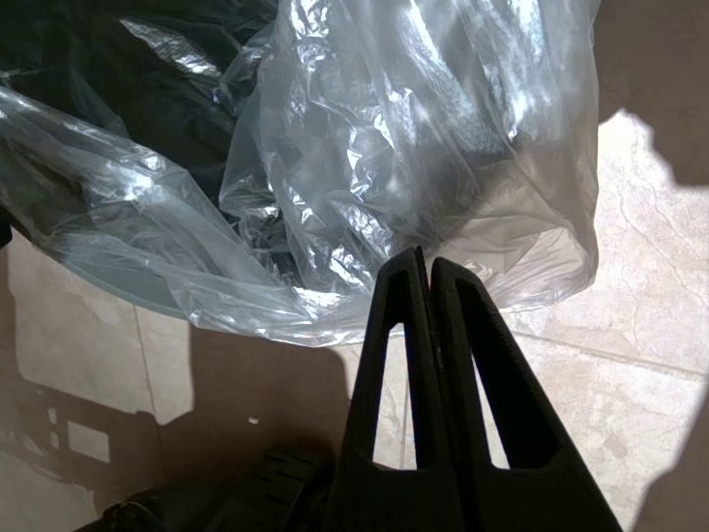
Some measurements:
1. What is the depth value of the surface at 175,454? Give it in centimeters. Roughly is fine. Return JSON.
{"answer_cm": 75}
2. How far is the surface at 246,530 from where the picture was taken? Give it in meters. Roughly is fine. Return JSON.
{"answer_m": 0.54}
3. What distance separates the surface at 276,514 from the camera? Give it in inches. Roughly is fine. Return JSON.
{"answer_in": 21}
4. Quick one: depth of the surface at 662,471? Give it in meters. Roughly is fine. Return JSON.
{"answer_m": 0.49}
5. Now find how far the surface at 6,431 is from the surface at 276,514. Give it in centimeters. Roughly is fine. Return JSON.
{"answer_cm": 55}
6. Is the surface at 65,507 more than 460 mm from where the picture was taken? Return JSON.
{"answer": true}
